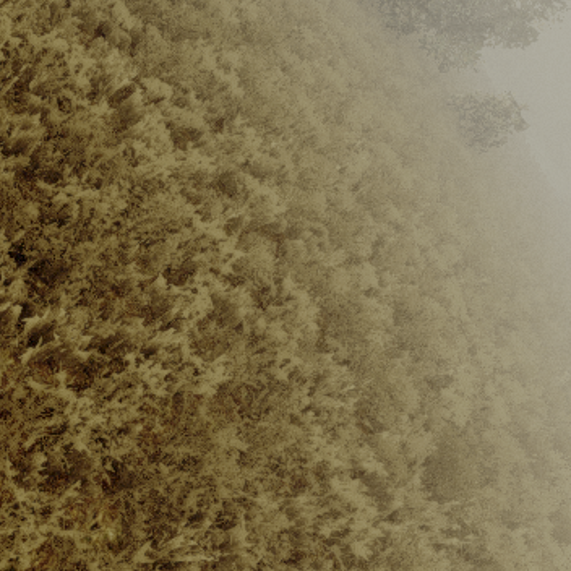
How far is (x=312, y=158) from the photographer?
738 centimetres

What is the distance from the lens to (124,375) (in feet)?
12.9

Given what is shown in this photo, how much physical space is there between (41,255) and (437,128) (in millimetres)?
14062

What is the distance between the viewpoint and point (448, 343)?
882 centimetres

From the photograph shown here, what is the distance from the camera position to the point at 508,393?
967 centimetres

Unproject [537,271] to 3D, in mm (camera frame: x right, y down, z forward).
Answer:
(7947, -633, 17678)

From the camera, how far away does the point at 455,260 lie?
11.1 metres

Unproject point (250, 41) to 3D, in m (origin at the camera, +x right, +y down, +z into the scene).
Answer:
(-0.59, -4.22, 8.36)

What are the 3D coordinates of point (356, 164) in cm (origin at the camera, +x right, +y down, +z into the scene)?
(128, -228, 953)

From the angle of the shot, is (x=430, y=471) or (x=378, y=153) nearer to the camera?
(x=430, y=471)

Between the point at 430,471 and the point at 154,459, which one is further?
the point at 430,471

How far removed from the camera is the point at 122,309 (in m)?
4.37

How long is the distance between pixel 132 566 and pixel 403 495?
3.50m

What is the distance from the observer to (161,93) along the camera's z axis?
220 inches

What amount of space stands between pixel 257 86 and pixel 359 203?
97.3 inches

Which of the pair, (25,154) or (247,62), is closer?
(25,154)

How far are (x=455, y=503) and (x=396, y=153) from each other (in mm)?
7583

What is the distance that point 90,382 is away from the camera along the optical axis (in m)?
3.98

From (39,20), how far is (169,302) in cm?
308

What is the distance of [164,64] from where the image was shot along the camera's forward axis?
18.9ft

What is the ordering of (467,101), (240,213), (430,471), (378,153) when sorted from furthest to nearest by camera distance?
(467,101) > (378,153) > (430,471) > (240,213)

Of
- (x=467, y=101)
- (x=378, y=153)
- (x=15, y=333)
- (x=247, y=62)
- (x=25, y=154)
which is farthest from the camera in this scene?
(x=467, y=101)

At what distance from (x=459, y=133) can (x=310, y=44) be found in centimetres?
1030
